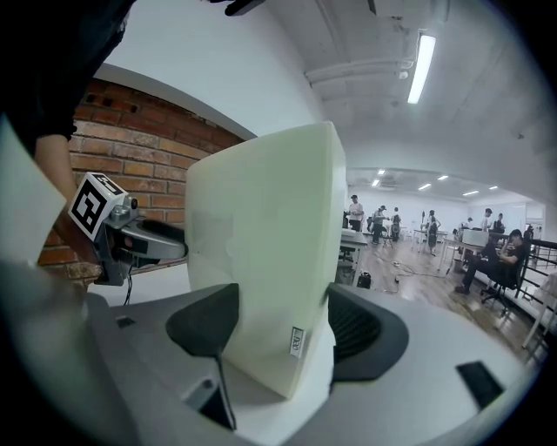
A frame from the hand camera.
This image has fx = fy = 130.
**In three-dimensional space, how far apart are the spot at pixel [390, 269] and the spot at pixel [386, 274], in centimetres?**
35.3 cm

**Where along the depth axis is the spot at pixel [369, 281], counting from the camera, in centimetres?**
158.4 cm

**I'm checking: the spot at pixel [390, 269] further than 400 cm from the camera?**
no

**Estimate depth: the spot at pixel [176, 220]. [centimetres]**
49.0 cm

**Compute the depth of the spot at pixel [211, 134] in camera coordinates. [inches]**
22.1 in

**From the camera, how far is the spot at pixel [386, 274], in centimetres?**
202.6 cm

